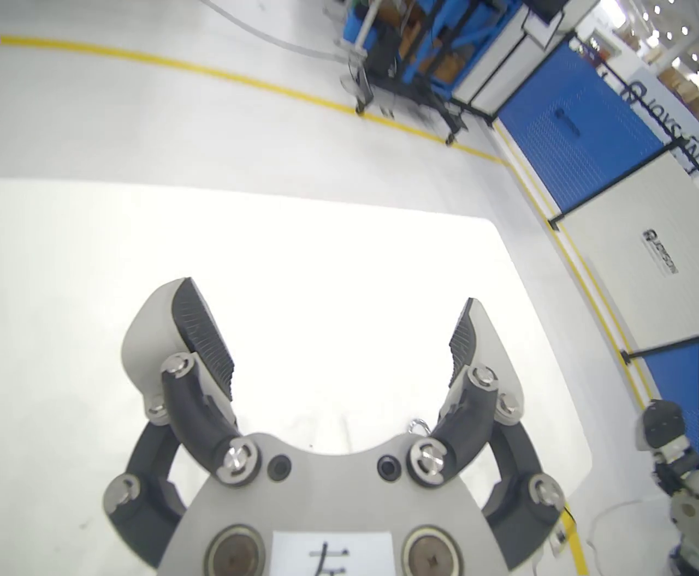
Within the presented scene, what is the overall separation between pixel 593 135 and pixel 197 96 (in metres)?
3.114

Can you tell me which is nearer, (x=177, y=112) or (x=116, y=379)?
(x=116, y=379)

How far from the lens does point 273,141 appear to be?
1.424 meters

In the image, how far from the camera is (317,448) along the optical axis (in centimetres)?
29.1

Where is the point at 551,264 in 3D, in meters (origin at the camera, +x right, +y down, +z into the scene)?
(1.909, -0.208, 2.285)

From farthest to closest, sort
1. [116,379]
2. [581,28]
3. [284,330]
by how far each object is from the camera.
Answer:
[581,28] > [284,330] > [116,379]

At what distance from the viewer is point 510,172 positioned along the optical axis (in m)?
2.705

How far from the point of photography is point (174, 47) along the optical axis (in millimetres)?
1404

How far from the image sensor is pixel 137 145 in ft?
3.529

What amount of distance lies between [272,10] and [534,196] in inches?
118.20

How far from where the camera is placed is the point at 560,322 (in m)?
1.960

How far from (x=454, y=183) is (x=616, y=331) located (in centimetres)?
198.2

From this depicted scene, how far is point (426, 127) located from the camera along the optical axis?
7.473 ft

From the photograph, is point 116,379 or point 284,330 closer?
point 116,379

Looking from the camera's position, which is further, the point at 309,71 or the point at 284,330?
the point at 309,71

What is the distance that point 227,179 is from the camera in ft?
3.939

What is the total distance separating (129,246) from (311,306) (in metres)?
0.220

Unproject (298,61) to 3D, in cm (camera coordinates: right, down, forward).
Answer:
(-30.7, -168.2, 186.2)

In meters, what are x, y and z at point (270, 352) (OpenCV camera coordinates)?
(-0.081, 0.076, 0.307)

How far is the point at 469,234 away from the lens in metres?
0.589

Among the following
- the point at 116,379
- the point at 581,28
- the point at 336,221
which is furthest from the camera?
the point at 581,28

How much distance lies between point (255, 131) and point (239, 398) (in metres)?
1.526

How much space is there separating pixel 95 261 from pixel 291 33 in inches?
104.42
